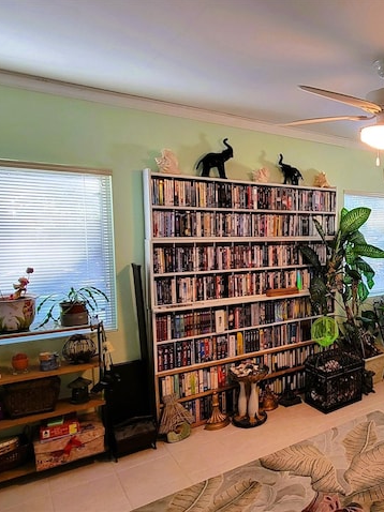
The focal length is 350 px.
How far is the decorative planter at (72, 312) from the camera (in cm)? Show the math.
Opposite edges: (60, 314), (89, 314)
Actual span ≈ 19.3 cm
Span in pixels = 89 - 60 = 29 px
Depth = focal length × actual span / span in pixels = 350 × 19.3 / 29 = 232.9 cm
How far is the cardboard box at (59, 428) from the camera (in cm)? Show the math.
Opposite edges: (39, 432), (79, 424)
Actual span ≈ 27.0 cm
Span in pixels = √((79 - 39)² + (432 - 424)²) = 41 px
Depth = focal length × actual span / span in pixels = 350 × 27.0 / 41 = 230.5 cm
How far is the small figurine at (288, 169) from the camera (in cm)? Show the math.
Opposite edges: (282, 154), (291, 185)
Actual span ≈ 31.7 cm
Span in pixels = √((291 - 282)² + (185 - 154)²) = 32 px
Depth = focal length × actual span / span in pixels = 350 × 31.7 / 32 = 346.7 cm
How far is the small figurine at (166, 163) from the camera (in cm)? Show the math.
Opposite edges: (155, 161), (178, 161)
Actual span ≈ 17.7 cm
Span in pixels = 178 - 155 = 23 px
Depth = focal length × actual span / span in pixels = 350 × 17.7 / 23 = 269.3 cm
